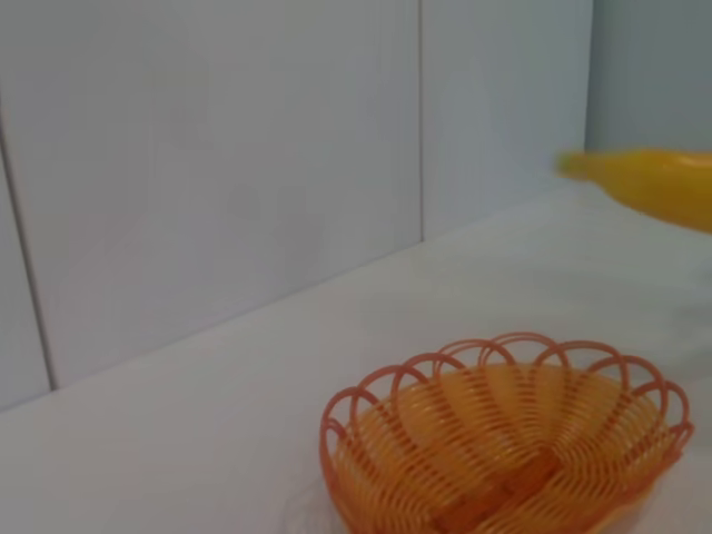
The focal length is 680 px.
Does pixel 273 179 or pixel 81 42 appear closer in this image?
pixel 81 42

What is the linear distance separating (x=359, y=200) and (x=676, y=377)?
0.979ft

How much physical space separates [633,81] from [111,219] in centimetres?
69.8

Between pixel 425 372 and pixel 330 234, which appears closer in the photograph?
pixel 425 372

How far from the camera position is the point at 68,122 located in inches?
15.84

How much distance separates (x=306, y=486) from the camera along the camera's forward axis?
13.15 inches

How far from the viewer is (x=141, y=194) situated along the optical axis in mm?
447

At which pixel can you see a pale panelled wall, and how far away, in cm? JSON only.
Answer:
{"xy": [221, 167], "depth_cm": 48.9}

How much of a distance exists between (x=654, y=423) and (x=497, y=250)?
34.6 centimetres

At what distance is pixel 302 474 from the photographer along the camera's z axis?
343 millimetres

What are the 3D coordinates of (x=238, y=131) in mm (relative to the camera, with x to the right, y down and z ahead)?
(-80, -100, 493)

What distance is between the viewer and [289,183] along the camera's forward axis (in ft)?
1.775

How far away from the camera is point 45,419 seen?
407mm

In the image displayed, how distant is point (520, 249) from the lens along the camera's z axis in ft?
2.162

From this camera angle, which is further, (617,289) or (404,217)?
(404,217)

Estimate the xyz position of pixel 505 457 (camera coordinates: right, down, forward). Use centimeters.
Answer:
(7.6, 9.1, 33.0)

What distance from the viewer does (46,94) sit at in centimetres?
39.0

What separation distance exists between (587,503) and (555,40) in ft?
2.093
